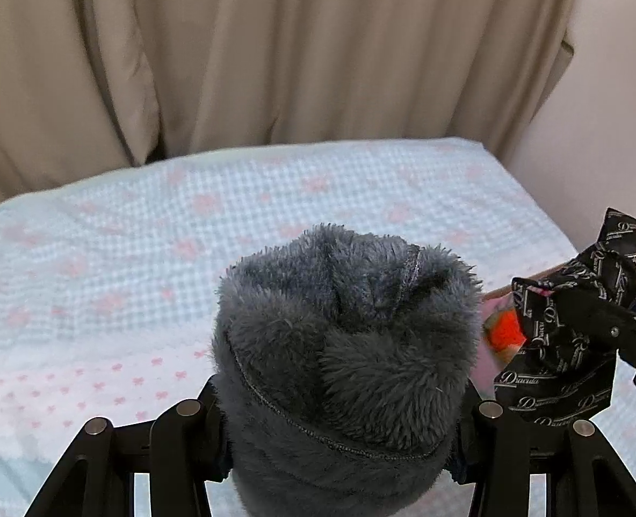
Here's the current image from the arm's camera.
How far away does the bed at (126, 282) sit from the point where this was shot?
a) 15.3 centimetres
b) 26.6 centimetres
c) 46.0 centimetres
c)
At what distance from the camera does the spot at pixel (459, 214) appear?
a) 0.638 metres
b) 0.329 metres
a)
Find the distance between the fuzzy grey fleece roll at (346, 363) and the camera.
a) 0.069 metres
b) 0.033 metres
a)
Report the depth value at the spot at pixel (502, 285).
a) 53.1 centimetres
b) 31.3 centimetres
a)
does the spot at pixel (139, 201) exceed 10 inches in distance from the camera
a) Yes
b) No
a)
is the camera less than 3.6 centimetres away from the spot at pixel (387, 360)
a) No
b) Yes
a)
